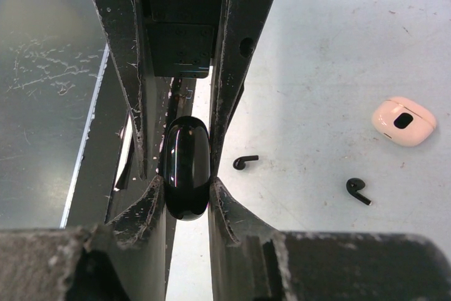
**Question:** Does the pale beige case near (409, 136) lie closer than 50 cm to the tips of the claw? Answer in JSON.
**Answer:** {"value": true}

